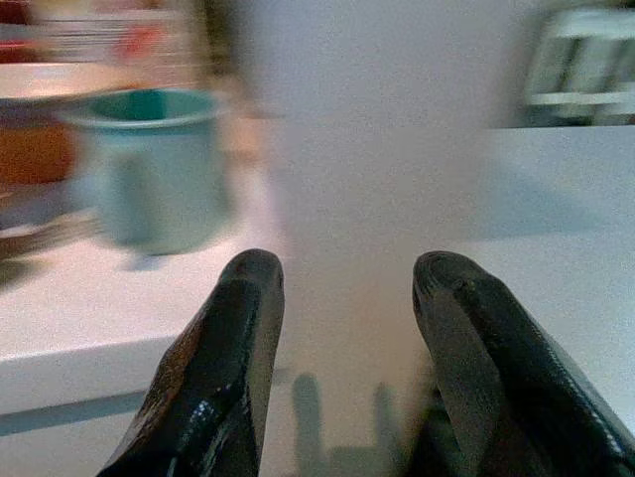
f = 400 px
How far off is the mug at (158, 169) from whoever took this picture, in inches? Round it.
The depth is 9 inches.
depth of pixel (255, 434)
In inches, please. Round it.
It's about 3 inches away.
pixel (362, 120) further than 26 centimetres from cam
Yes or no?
No
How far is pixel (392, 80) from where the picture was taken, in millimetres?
Pixel (392, 80) sits about 159 millimetres away.
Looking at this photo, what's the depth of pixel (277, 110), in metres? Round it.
0.16 metres.
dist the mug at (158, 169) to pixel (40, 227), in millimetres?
Approximately 96 millimetres.
